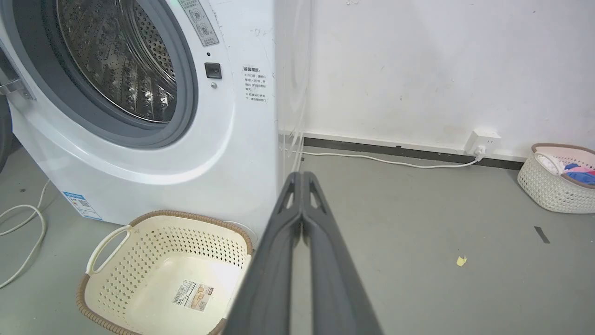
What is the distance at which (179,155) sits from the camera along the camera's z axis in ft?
1.47

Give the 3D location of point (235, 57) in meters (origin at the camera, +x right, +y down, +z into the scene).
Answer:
(-0.079, -0.139, 0.295)

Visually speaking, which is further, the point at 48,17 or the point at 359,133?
the point at 359,133

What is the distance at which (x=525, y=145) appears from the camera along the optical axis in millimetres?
856

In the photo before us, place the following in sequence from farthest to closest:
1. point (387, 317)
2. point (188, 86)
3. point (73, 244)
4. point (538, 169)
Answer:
1. point (538, 169)
2. point (73, 244)
3. point (387, 317)
4. point (188, 86)

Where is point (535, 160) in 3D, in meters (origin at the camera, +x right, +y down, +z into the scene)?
(0.861, -0.012, 0.779)

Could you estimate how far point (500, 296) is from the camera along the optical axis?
547 mm

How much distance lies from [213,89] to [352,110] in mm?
628

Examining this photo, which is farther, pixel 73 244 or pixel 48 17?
pixel 73 244

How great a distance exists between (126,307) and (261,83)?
1.856 ft

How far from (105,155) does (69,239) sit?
1.201 feet

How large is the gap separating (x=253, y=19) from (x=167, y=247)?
574 millimetres

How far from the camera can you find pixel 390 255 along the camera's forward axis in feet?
2.08

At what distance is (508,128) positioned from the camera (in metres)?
0.83

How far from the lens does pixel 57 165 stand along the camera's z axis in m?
0.51

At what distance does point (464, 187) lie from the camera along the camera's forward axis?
84.0 centimetres

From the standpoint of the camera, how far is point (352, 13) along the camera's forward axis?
2.234 ft
